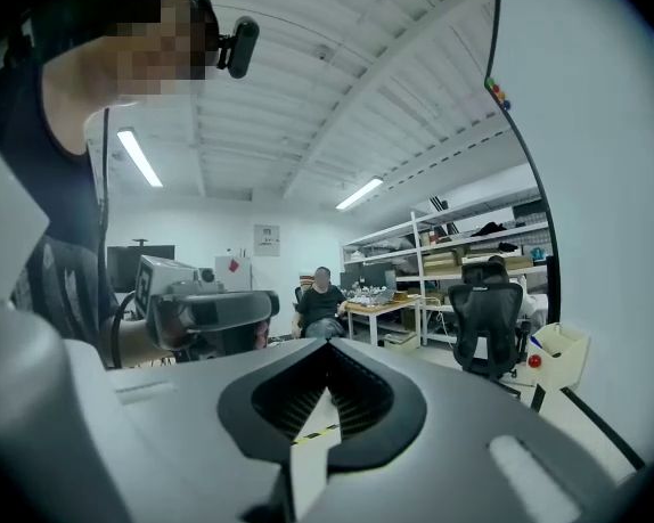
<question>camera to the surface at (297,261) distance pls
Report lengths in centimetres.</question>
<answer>It's about 314.4 centimetres away.</answer>
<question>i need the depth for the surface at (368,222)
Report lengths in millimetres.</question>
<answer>The camera is 3884 millimetres from the surface at (368,222).</answer>
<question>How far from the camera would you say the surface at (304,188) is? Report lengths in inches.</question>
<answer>Around 118.4 inches.</answer>
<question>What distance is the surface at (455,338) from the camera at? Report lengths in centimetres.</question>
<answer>175.5 centimetres from the camera.</answer>
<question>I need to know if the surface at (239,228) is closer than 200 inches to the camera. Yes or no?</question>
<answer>yes</answer>
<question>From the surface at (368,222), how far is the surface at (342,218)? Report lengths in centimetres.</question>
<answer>~62.2 centimetres</answer>
